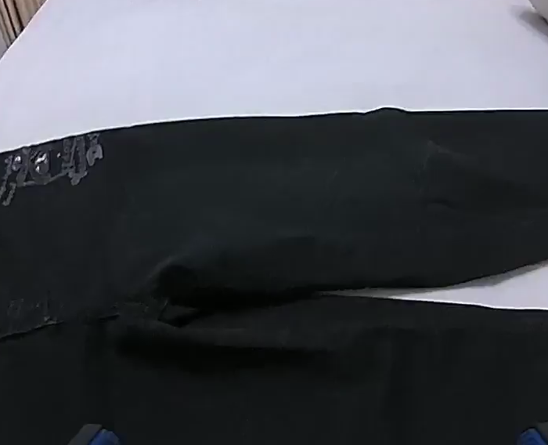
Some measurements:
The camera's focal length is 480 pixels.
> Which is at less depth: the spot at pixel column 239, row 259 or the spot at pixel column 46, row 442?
The spot at pixel column 46, row 442.
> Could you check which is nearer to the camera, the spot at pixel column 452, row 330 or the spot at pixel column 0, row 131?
The spot at pixel column 452, row 330.
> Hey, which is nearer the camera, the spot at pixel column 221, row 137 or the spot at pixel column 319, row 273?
The spot at pixel column 319, row 273.
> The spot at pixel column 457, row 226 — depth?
32.7 centimeters.
